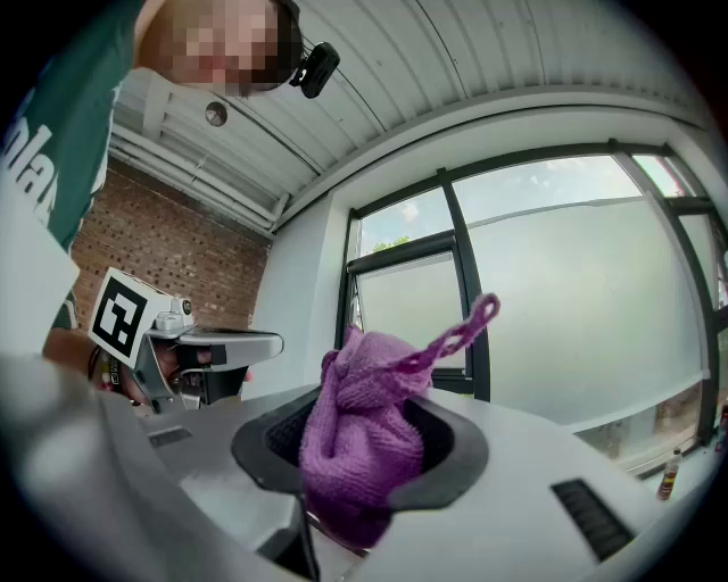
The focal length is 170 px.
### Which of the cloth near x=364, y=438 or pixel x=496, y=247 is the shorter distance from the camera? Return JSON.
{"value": "cloth near x=364, y=438"}

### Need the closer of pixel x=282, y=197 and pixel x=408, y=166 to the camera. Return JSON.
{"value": "pixel x=408, y=166"}

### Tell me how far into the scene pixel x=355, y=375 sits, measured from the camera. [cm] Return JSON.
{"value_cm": 8.2}

